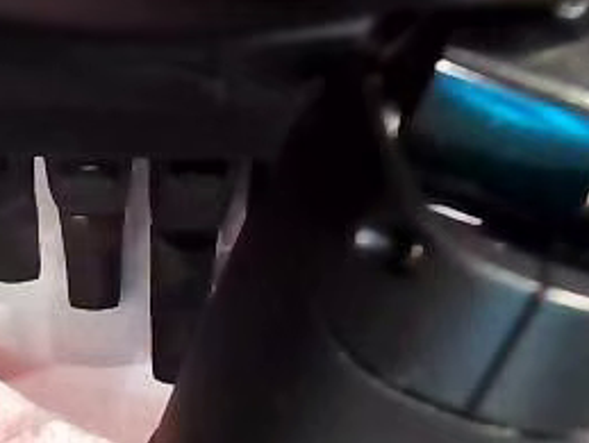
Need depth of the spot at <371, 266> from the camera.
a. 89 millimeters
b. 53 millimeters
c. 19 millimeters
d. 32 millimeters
b.
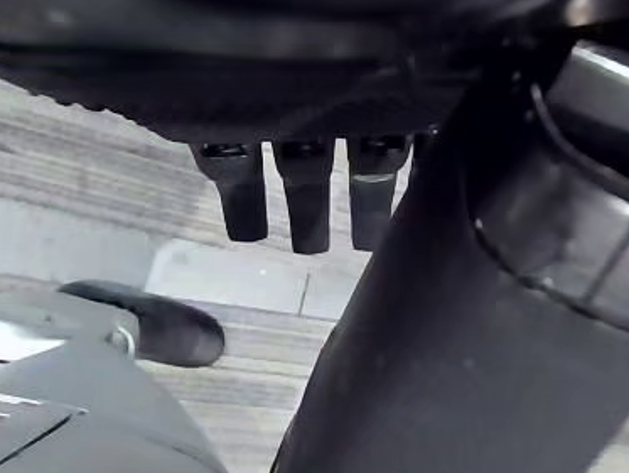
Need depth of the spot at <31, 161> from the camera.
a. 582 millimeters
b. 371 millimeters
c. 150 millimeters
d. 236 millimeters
a.
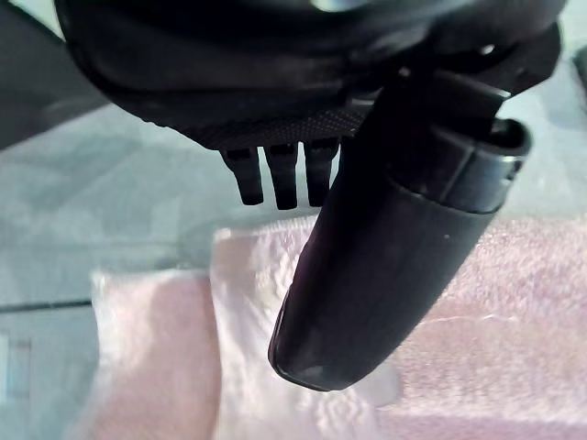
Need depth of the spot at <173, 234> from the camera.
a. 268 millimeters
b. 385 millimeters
a.
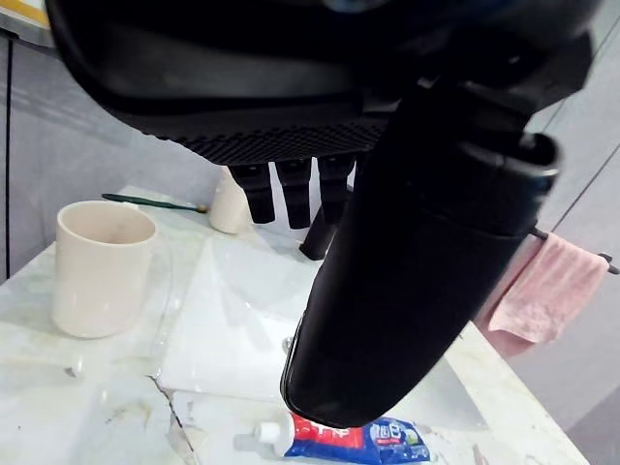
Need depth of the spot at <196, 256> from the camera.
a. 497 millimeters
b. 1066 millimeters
a.
